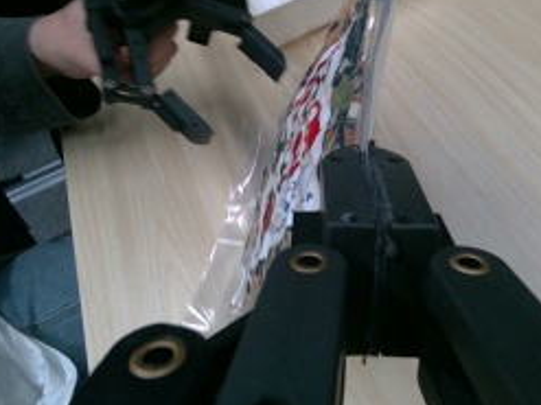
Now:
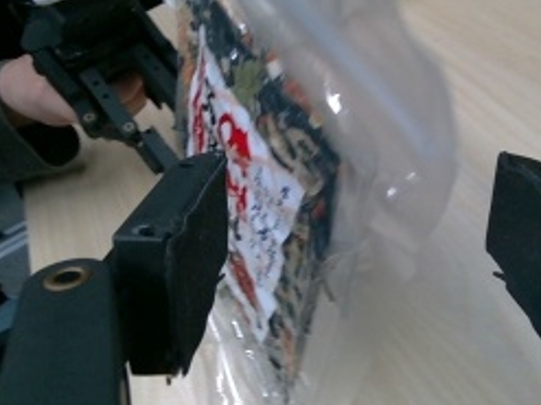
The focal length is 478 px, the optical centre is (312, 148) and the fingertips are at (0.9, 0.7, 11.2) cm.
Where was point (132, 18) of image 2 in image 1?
out of view
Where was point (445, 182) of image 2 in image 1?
[468, 171]
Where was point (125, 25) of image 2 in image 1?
out of view
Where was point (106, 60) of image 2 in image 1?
[152, 21]
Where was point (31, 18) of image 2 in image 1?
out of view
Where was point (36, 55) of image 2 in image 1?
[91, 13]
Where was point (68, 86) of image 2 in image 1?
[104, 43]
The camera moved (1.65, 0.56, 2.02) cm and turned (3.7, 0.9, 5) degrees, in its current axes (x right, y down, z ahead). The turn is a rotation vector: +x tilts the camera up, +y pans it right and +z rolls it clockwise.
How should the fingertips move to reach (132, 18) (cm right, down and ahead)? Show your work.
Match in image 1: out of view, so can't triangulate
Depth ≈ 29.6 cm
Right of the camera = (x − centre x) × depth ÷ focal length = (132 − 312) × 29.6 ÷ 478 = -11.1 cm
Down from the camera = (y − centre y) × depth ÷ focal length = (18 − 148) × 29.6 ÷ 478 = -8.1 cm
From the fingertips = (right, down, depth) − fingertips = (-11.1, -8.1, 29.6) − (0.9, 0.7, 11.2) = (-12.0, -8.8, 18.4) cm
If I closed now, would that point be between the fingertips? no
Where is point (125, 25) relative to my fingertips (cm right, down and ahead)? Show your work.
Match in image 1: out of view, so can't triangulate
Depth ≈ 29.6 cm
Right of the camera = (x − centre x) × depth ÷ focal length = (125 − 312) × 29.6 ÷ 478 = -11.6 cm
Down from the camera = (y − centre y) × depth ÷ focal length = (25 − 148) × 29.6 ÷ 478 = -7.6 cm
From the fingertips = (right, down, depth) − fingertips = (-11.6, -7.6, 29.6) − (0.9, 0.7, 11.2) = (-12.5, -8.3, 18.4) cm
If I closed now, would that point be between the fingertips? no
